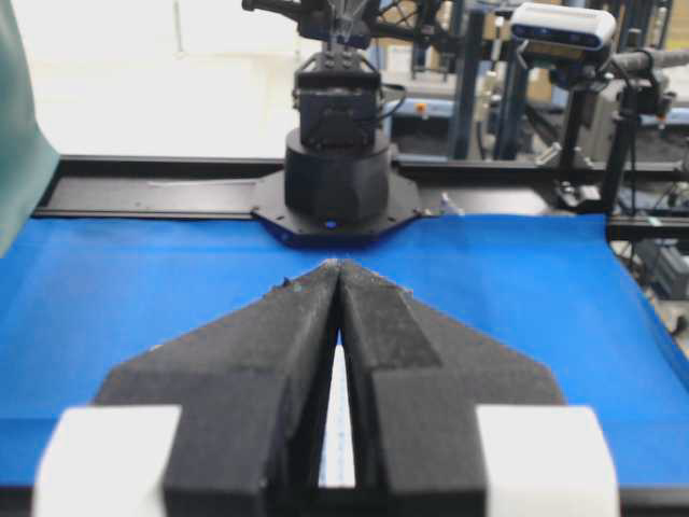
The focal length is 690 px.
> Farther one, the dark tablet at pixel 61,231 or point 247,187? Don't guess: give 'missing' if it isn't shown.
missing
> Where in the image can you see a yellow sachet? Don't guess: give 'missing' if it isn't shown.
missing
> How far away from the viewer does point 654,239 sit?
32.4 inches
